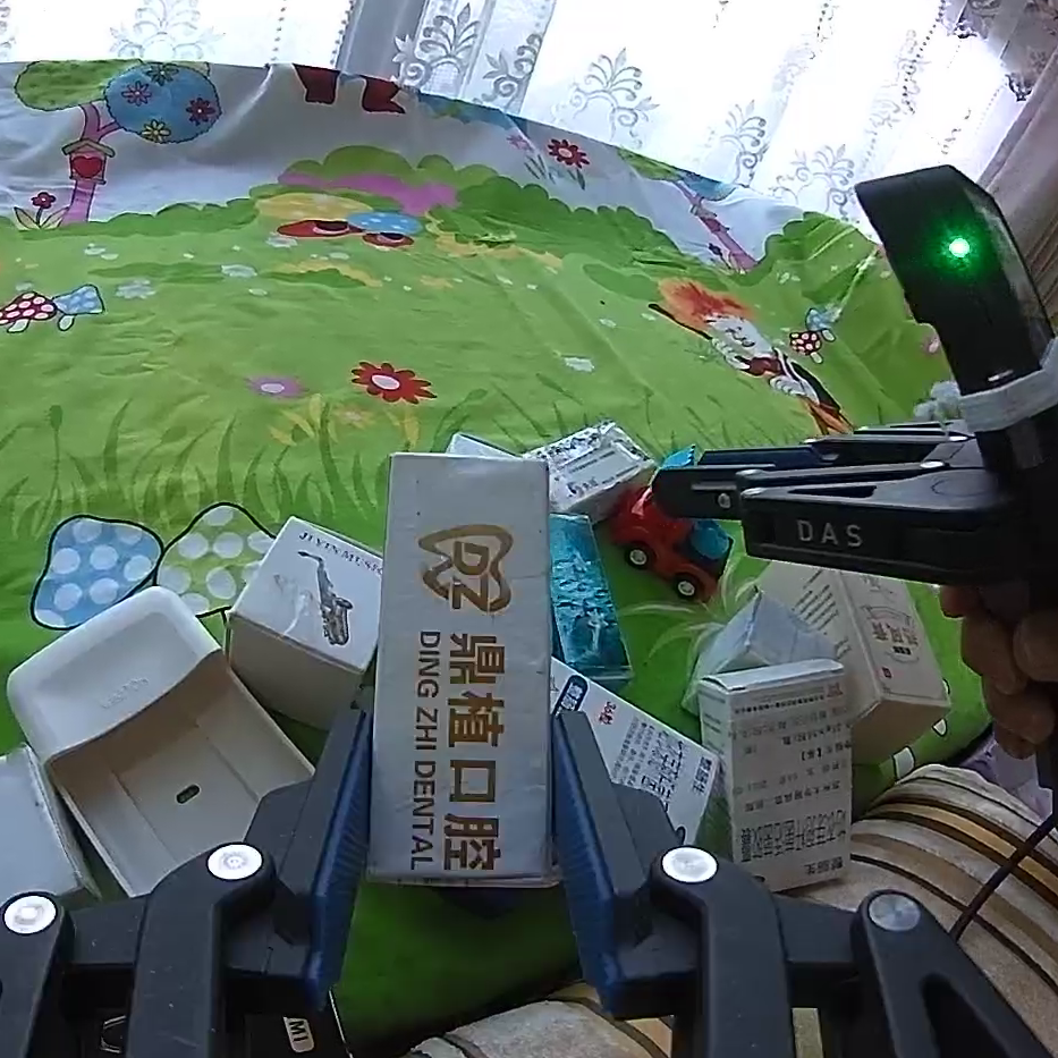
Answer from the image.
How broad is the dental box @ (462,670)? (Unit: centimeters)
2.9 cm
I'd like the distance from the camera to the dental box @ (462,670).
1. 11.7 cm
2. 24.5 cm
1.
